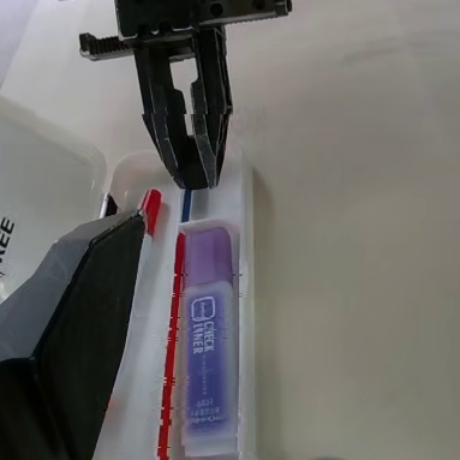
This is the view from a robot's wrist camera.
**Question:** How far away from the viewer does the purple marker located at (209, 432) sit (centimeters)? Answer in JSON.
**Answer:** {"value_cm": 20.2}

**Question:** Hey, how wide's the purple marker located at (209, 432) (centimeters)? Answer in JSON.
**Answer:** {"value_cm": 2.3}

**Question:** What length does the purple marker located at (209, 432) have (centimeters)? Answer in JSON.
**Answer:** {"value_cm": 10.9}

